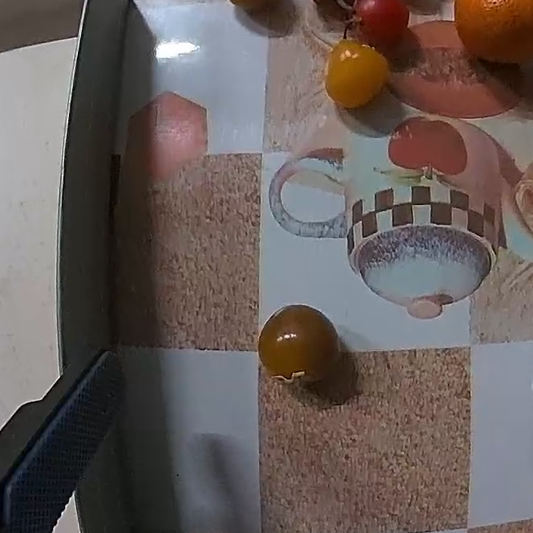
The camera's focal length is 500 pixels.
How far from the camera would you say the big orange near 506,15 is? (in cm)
14.4 centimetres.
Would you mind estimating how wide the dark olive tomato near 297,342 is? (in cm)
2.3 centimetres.
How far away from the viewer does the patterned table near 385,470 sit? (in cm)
13.7 centimetres.
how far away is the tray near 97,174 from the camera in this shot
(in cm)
14.7 centimetres.
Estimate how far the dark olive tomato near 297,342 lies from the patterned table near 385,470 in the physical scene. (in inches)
2.1 inches.
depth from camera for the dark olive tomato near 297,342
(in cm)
12.9 centimetres.
